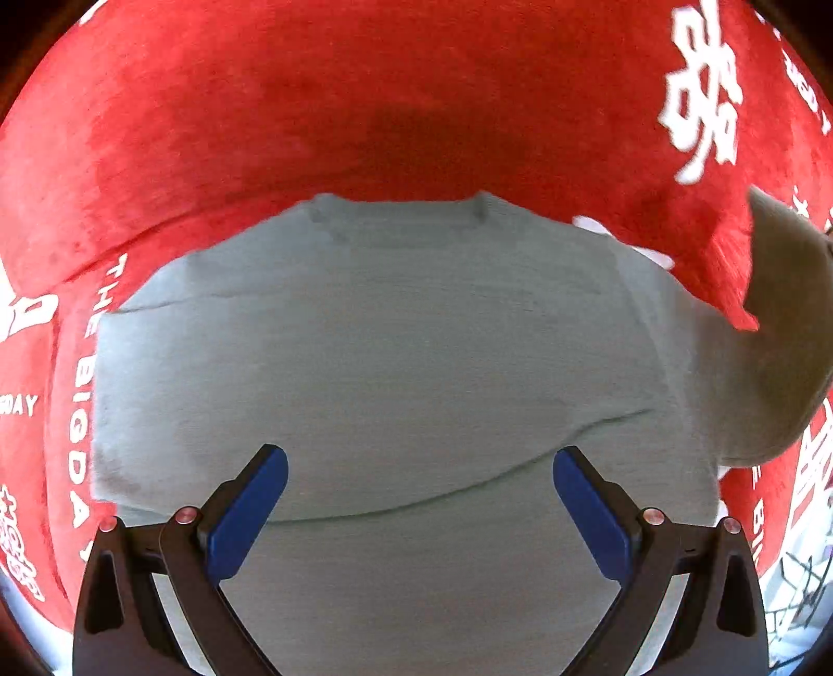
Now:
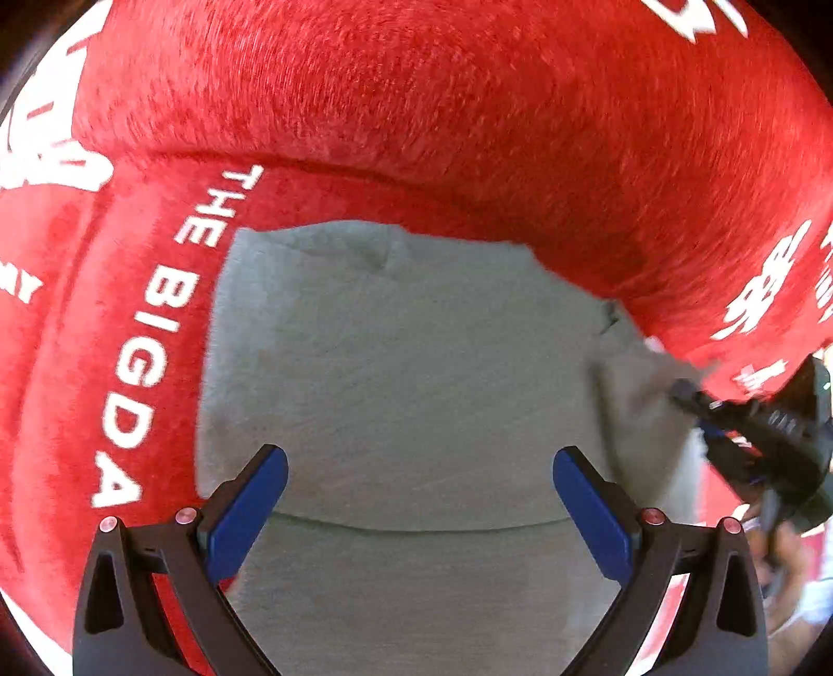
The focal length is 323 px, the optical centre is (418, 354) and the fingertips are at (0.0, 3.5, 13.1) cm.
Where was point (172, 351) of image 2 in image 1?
[89, 412]
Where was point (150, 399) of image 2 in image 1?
[84, 448]
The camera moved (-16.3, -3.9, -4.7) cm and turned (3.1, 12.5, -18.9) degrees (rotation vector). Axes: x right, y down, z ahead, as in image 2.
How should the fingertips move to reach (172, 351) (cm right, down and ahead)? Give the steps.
Same point in image 1: (89, 412)
Lens distortion: too large to triangulate
Depth ≈ 13.6 cm
Right of the camera ≈ -13.2 cm
Down from the camera ≈ -0.2 cm
Offset = (right, down, depth) - fingertips = (-13.2, -0.2, 13.6) - (0.0, 3.5, 13.1) = (-13.2, -3.7, 0.5) cm
Between the fingers? no
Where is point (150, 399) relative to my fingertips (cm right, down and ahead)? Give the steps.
Same point in image 1: (84, 448)
Lens distortion: too large to triangulate
Depth ≈ 12.3 cm
Right of the camera ≈ -13.9 cm
Down from the camera ≈ 2.4 cm
Offset = (right, down, depth) - fingertips = (-13.9, 2.4, 12.3) - (0.0, 3.5, 13.1) = (-13.9, -1.1, -0.8) cm
Between the fingers? no
